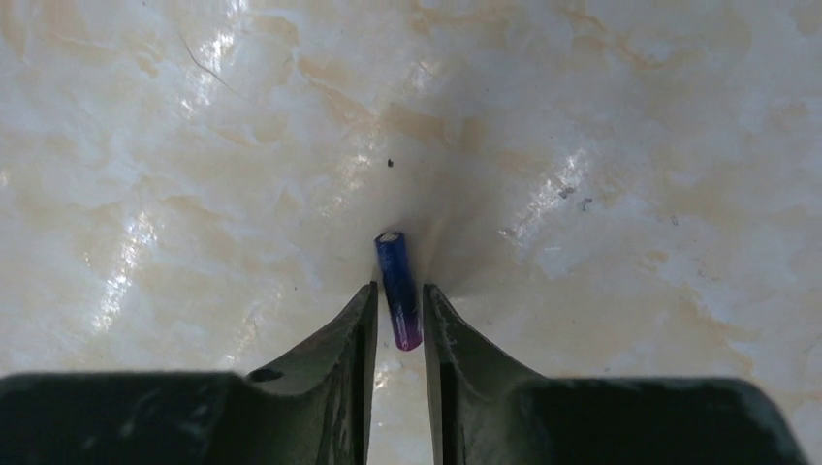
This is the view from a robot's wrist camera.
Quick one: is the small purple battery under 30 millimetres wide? yes
